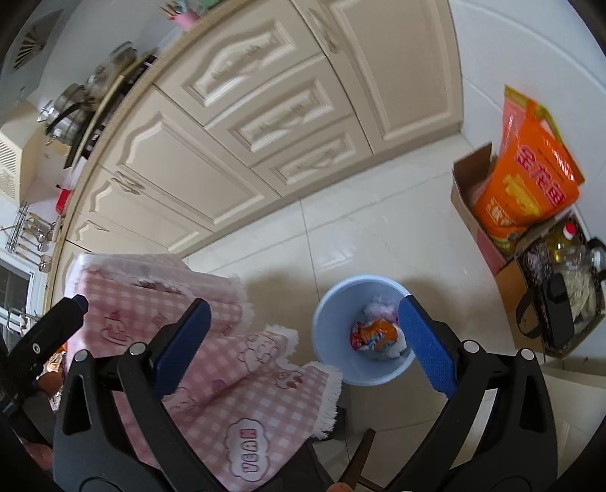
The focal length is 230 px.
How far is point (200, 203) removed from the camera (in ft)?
2.951

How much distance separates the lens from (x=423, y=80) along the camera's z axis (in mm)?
547

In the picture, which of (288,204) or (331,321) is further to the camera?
(288,204)

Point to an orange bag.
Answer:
(527,189)

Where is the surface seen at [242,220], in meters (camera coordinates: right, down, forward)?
(-0.290, -0.059, 1.076)

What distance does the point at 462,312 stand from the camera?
0.567m

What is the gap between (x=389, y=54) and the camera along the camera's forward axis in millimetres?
475

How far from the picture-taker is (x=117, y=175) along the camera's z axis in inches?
25.49

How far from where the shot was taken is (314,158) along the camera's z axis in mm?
806

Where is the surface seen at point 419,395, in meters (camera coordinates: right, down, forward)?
(0.352, 0.496, 0.524)

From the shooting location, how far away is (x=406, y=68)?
514 millimetres

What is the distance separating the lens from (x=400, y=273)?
71.4 cm

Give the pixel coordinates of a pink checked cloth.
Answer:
[212,341]

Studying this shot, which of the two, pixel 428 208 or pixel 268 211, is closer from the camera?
pixel 428 208

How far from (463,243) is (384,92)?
541 mm

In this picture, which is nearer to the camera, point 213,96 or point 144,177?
point 213,96

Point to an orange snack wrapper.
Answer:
[375, 333]

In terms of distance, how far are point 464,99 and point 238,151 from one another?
2.706 ft

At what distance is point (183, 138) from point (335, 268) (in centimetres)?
67.7

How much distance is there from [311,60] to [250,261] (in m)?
0.840
